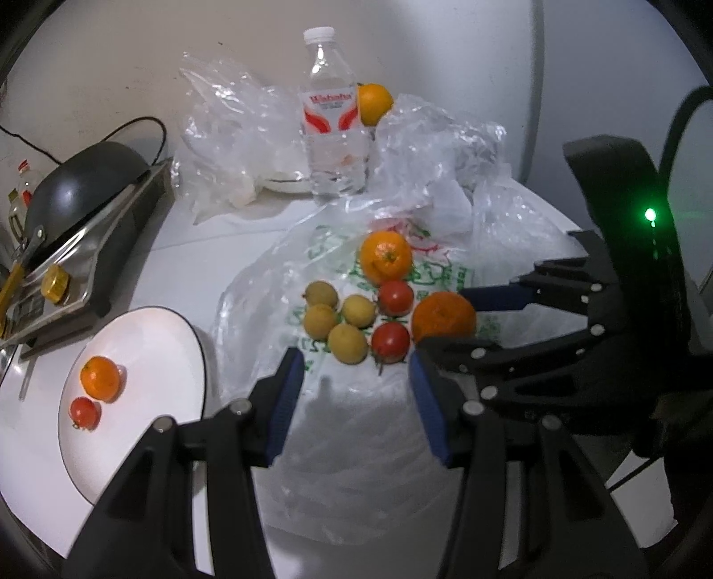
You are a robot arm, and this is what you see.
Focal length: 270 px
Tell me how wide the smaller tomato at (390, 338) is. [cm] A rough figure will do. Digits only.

3

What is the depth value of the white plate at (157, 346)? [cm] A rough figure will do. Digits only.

18

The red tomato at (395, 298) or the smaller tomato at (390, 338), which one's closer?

smaller tomato

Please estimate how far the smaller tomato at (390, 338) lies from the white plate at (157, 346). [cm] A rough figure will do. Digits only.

19

